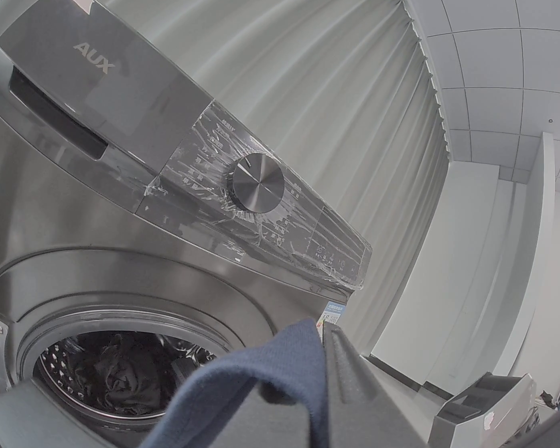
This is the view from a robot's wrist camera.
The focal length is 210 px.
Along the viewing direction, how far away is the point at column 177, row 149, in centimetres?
16.0cm
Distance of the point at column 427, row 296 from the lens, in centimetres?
188.5cm
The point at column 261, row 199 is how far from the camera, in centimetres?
20.2cm
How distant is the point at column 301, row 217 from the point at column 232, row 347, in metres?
0.196m
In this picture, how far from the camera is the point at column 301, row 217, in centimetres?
25.5cm
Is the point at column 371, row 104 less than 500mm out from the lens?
no
